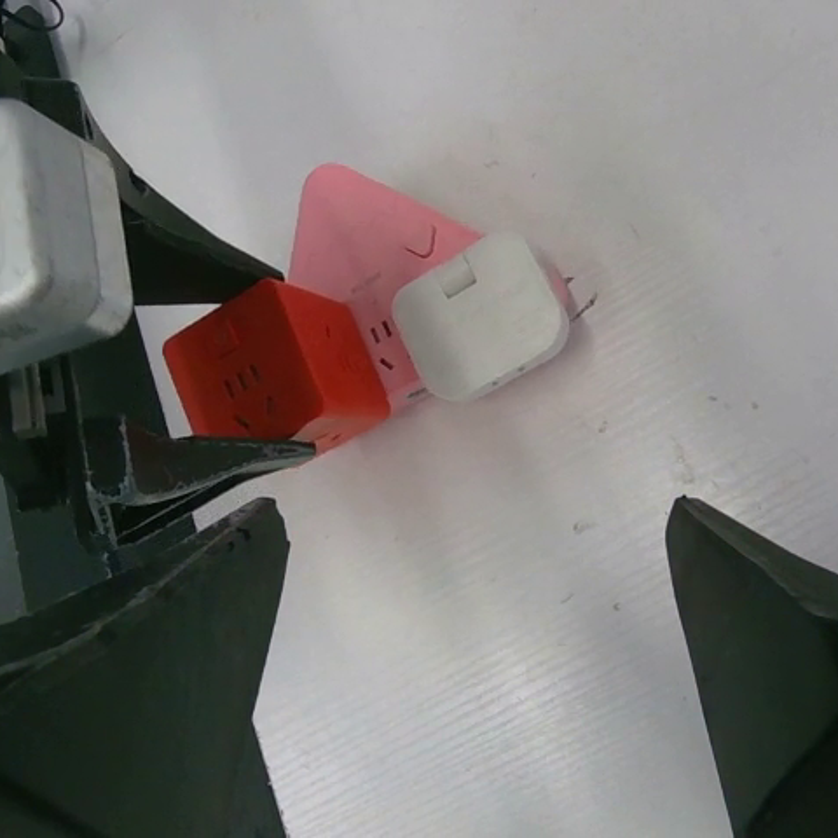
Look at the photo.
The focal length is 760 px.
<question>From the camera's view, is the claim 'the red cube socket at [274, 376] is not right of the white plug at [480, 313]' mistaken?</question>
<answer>no</answer>
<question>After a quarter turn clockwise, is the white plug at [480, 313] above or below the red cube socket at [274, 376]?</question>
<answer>below</answer>
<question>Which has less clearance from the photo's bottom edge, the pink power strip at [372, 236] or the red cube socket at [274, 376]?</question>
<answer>the red cube socket</answer>
